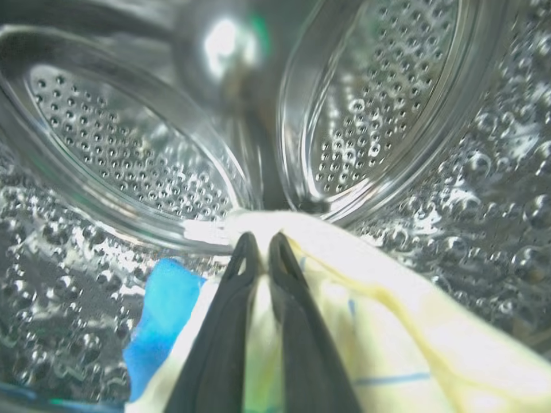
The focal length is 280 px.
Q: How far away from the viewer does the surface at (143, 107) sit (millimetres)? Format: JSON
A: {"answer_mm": 296}
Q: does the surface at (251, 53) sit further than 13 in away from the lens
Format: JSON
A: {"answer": false}
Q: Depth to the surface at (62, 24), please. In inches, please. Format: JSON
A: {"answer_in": 9}
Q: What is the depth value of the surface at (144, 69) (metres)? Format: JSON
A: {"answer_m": 0.27}
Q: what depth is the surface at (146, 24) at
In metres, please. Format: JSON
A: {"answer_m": 0.24}
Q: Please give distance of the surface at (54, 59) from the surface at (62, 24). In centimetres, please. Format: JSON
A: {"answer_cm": 4}
